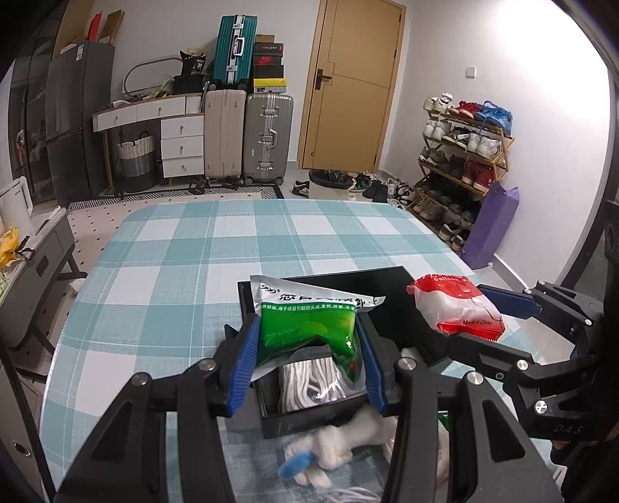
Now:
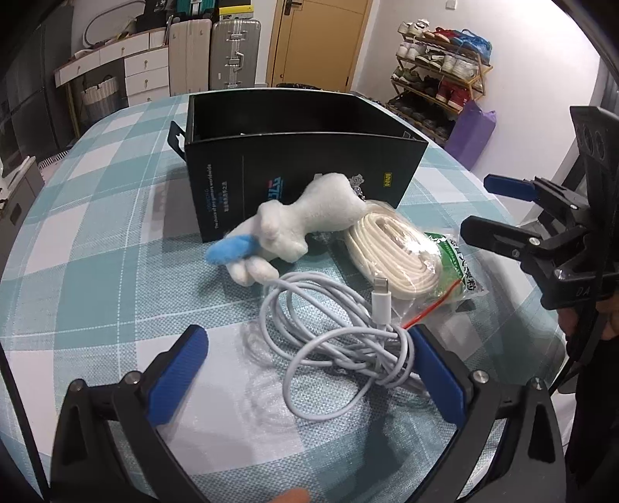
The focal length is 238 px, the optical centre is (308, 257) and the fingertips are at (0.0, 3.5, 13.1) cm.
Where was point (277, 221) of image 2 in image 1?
[333, 447]
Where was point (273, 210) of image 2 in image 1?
[329, 439]
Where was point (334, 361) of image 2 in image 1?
out of view
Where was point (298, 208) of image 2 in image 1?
[348, 437]
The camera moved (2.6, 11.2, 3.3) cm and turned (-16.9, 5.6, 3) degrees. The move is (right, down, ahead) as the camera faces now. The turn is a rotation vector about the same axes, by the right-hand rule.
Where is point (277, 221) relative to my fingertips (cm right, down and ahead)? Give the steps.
Match in image 1: (333, 447)
Lens distortion: too large to triangulate
Depth by eye ≈ 12.3 cm
Right of the camera = (x − centre x) × depth / focal length = (277 − 308) × 12.3 / 238 = -1.6 cm
Down from the camera = (y − centre y) × depth / focal length = (221 − 257) × 12.3 / 238 = -1.9 cm
Offset = (right, down, depth) − fingertips = (-1.6, -1.9, 12.3) − (0.0, 3.5, 13.1) = (-1.6, -5.4, -0.8) cm
Between the fingers? no
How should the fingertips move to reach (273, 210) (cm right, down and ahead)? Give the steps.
Match in image 1: (329, 439)
Lens distortion: too large to triangulate
Depth by eye ≈ 12.7 cm
Right of the camera = (x − centre x) × depth / focal length = (273 − 308) × 12.7 / 238 = -1.9 cm
Down from the camera = (y − centre y) × depth / focal length = (210 − 257) × 12.7 / 238 = -2.5 cm
Offset = (right, down, depth) − fingertips = (-1.9, -2.5, 12.7) − (0.0, 3.5, 13.1) = (-1.9, -6.0, -0.4) cm
Between the fingers? no
